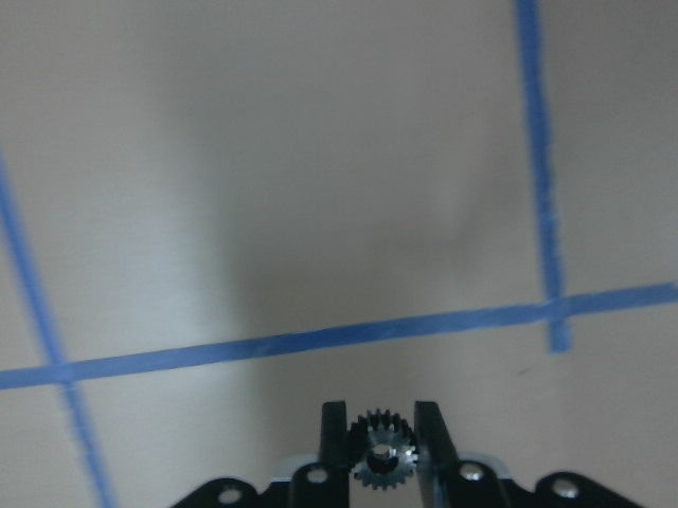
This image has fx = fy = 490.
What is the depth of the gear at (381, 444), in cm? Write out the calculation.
Real span ≈ 2.3 cm
Edges: (377, 410), (388, 487)
Apparent span = sqrt((388 - 377)^2 + (487 - 410)^2) = 78 px
Depth = focal length * real span / apparent span = 490 * 2.3 / 78 = 14.4 cm
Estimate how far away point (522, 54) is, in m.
0.21
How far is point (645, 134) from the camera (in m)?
0.21
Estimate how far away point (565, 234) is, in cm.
22.2
